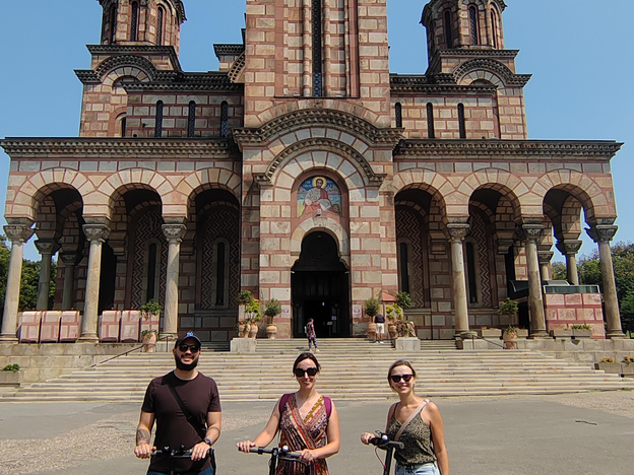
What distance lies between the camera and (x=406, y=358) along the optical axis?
18.7 meters

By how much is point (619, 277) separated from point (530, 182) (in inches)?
1414

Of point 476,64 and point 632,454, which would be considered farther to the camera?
point 476,64

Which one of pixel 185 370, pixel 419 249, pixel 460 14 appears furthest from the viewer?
pixel 460 14

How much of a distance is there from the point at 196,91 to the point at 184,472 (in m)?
27.7

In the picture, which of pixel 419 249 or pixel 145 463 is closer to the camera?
pixel 145 463

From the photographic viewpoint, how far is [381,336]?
21.2 m

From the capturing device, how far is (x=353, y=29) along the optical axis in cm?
2600

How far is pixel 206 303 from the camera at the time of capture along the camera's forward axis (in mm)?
27073

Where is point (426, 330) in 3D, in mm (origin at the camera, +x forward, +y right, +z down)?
(26904, 5432, 4627)

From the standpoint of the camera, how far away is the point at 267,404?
1464 cm

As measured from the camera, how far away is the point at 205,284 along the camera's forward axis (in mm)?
27382

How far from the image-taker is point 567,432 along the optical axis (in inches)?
375

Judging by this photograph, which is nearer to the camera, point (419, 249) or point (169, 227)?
point (169, 227)

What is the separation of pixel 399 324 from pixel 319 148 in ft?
27.3

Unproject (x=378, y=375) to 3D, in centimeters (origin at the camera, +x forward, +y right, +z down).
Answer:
(1765, 201, 450)

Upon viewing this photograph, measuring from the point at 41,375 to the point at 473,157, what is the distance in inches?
796

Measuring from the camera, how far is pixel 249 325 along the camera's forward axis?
68.5ft

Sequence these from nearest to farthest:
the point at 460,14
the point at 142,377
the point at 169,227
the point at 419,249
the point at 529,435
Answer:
1. the point at 529,435
2. the point at 142,377
3. the point at 169,227
4. the point at 419,249
5. the point at 460,14

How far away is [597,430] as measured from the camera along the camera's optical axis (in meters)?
9.69

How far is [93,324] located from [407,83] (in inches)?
786

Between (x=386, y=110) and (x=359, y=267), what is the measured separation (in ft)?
24.7

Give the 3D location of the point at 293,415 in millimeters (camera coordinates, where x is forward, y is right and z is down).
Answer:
(4084, -181, 1350)
